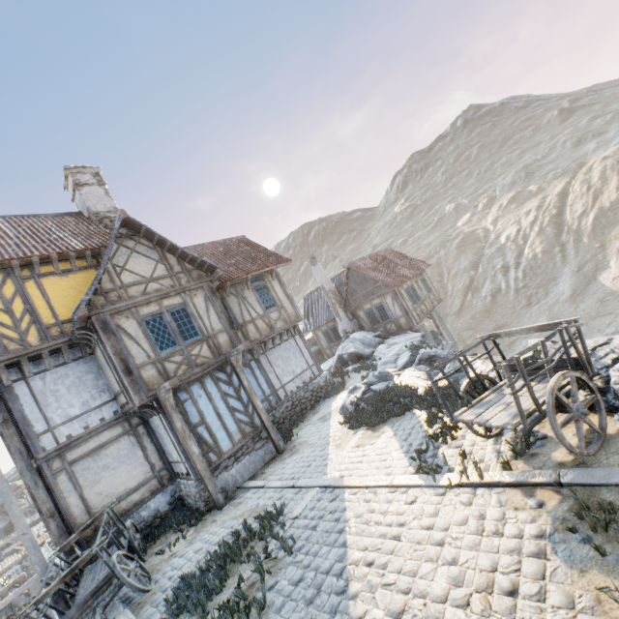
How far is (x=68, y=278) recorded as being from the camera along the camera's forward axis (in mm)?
10922

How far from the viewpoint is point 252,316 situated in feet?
46.7

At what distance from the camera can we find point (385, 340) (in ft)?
65.9

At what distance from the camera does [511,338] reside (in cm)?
3347

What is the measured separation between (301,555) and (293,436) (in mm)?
6673

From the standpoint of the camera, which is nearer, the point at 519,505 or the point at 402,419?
the point at 519,505

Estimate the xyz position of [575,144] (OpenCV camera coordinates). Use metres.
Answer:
(49.40, -30.57, 57.38)

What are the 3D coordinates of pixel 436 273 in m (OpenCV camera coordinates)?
(22.18, -6.32, 53.97)

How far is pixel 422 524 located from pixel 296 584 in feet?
7.50

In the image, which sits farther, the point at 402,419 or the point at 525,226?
the point at 525,226

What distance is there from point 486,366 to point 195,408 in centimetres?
904

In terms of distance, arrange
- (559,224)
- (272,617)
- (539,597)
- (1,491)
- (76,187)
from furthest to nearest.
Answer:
(559,224) > (76,187) > (1,491) > (272,617) > (539,597)

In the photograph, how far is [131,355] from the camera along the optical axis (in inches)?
379

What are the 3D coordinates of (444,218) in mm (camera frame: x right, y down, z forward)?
(31932, -21632, 73250)

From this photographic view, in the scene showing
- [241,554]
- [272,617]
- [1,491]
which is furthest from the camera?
[1,491]

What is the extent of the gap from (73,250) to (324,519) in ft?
38.5

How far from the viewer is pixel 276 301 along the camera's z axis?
15.3 metres

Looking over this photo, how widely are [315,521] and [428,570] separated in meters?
2.83

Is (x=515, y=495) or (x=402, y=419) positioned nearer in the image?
(x=515, y=495)

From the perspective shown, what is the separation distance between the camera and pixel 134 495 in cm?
1026

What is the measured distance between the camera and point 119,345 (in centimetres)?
954

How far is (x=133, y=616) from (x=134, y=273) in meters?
8.97

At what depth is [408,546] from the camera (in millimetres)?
4637
